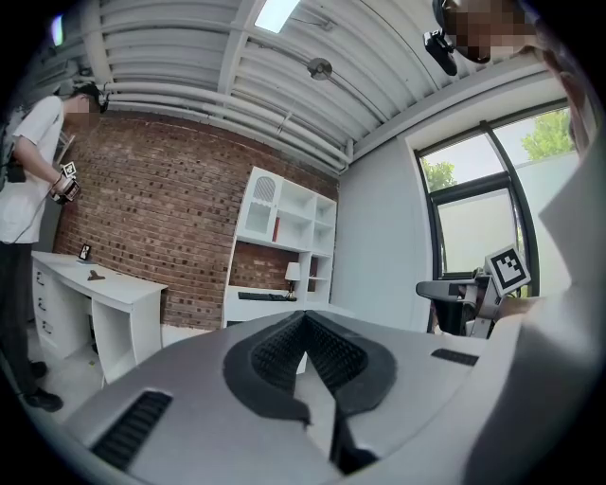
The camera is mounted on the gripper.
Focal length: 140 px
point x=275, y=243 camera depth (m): 1.23
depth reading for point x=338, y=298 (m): 1.70
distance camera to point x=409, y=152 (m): 1.19
